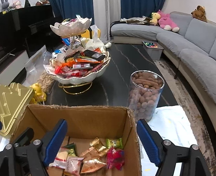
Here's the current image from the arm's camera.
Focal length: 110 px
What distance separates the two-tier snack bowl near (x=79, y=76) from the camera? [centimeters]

About 38.6 centimeters

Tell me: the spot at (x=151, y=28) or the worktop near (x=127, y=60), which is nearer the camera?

The worktop near (x=127, y=60)

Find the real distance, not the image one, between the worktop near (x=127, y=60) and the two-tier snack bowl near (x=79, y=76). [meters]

About 0.387 meters

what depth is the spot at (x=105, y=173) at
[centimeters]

About 21.0 centimeters

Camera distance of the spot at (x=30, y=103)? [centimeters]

About 30.6 centimeters

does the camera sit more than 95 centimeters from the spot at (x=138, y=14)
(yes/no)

Yes

